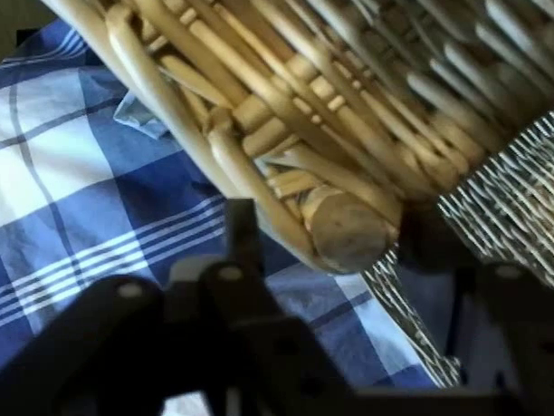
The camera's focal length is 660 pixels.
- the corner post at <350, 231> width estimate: 2.3 centimetres
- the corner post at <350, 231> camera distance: 16.7 centimetres
